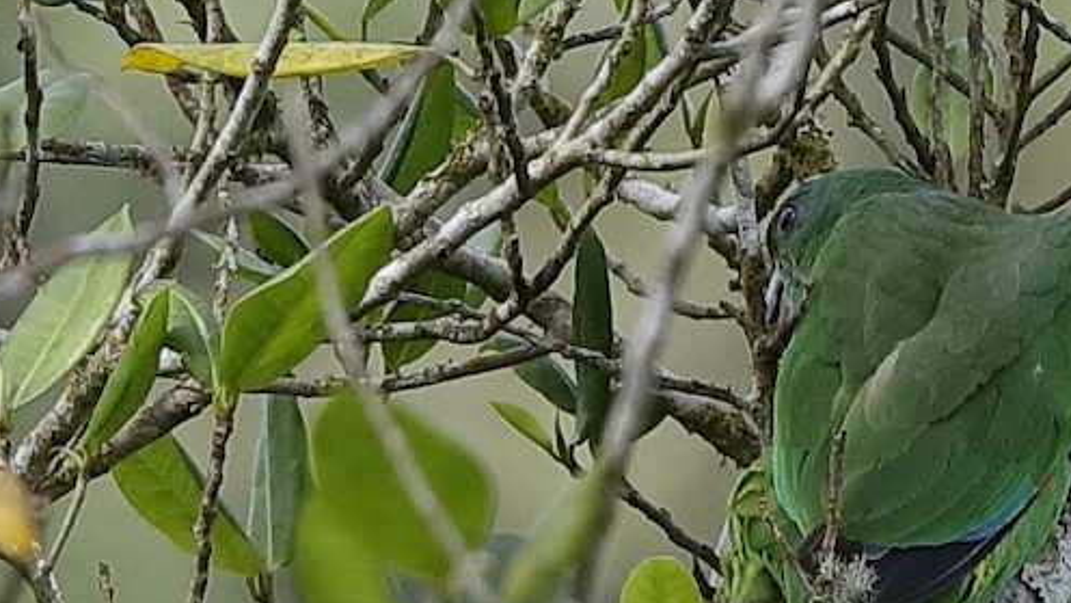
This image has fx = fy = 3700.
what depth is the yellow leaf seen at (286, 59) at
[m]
1.23 m
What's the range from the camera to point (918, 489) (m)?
1.53 m
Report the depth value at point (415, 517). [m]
0.84 m
